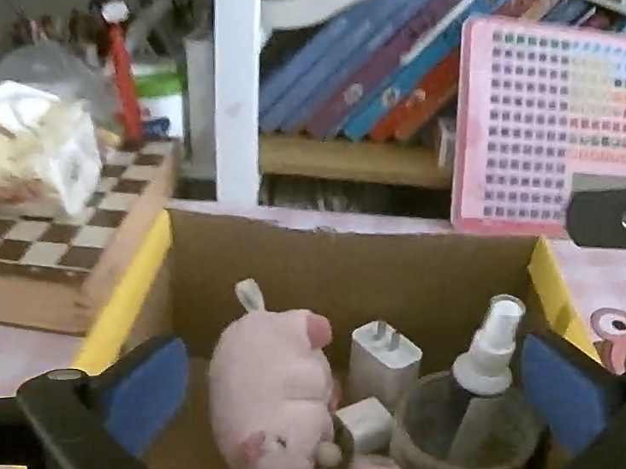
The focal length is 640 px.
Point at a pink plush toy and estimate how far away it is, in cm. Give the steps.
Position in the image: (271, 385)
Opposite edges: (209, 390), (335, 385)
Apparent size = sqrt((335 - 209)**2 + (390 - 385)**2) = 126 px
Physical size ~ 7.0 cm
Depth = focal length * physical size / apparent size = 640 * 7.0 / 126 = 35.6 cm
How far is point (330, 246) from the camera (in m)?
0.385
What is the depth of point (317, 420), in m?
0.326
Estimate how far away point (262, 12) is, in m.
0.604
